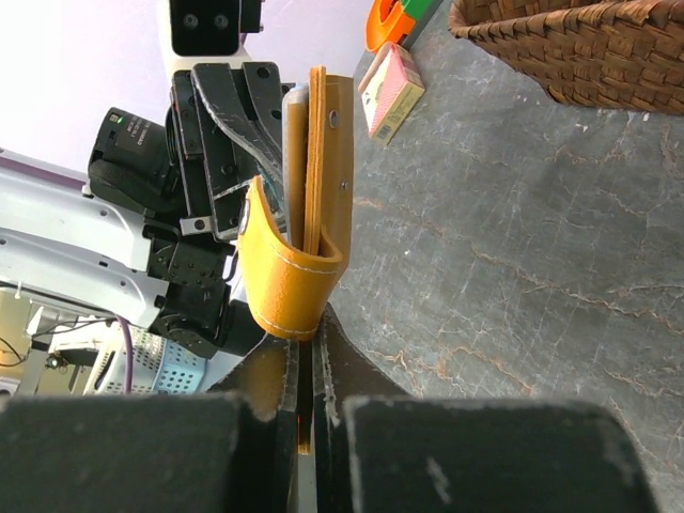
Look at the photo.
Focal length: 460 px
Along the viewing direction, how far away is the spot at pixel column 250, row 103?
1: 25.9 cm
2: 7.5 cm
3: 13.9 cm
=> 1
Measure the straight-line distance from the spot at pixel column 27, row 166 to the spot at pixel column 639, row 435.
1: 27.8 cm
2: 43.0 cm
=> 2
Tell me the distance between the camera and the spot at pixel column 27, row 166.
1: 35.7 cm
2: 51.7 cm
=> 1
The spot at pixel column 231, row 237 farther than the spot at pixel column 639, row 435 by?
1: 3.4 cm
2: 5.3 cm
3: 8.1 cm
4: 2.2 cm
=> 3
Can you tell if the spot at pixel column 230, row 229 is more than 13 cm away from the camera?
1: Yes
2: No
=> 1
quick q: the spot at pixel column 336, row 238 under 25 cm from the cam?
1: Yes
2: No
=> 1
